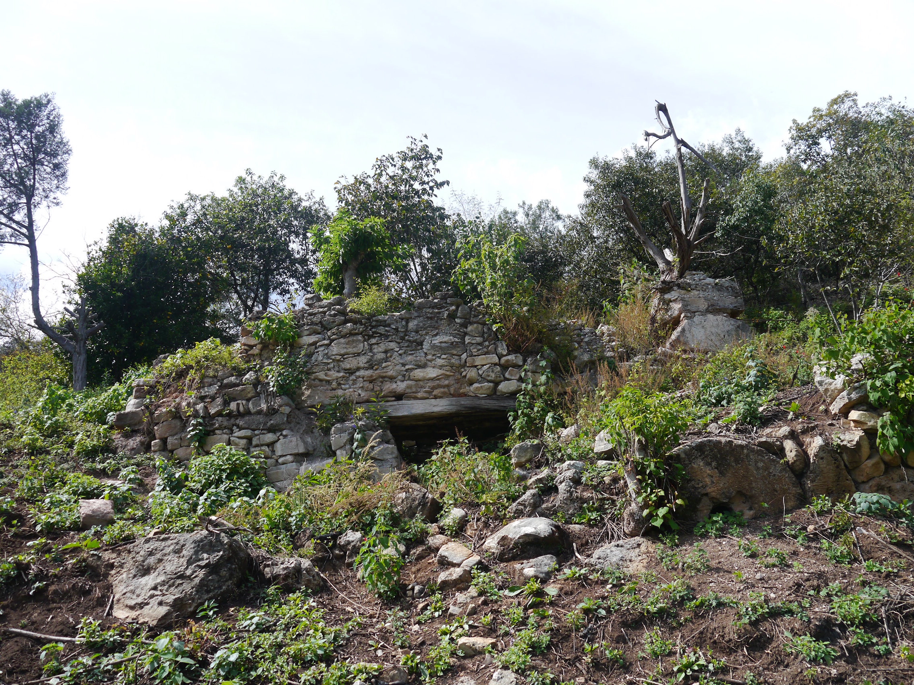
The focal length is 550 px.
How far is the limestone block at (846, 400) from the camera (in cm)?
487.5
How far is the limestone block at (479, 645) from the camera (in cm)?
382.8
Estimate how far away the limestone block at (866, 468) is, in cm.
465.2
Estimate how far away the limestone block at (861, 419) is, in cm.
471.9
